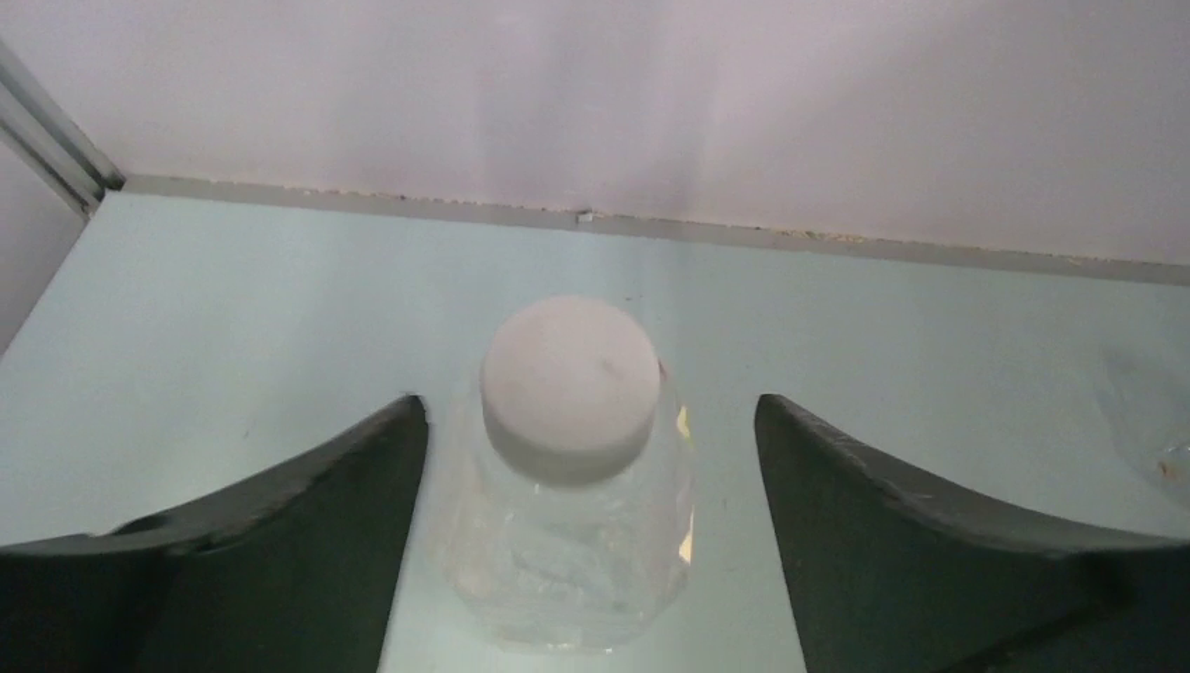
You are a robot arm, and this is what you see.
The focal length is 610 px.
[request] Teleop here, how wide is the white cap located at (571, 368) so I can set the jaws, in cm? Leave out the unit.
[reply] 3.7
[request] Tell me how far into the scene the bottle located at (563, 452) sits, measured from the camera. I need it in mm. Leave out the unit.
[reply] 121
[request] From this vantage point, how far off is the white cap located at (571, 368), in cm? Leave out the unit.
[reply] 12.6
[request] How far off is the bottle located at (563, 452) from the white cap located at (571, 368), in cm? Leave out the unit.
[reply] 1.7
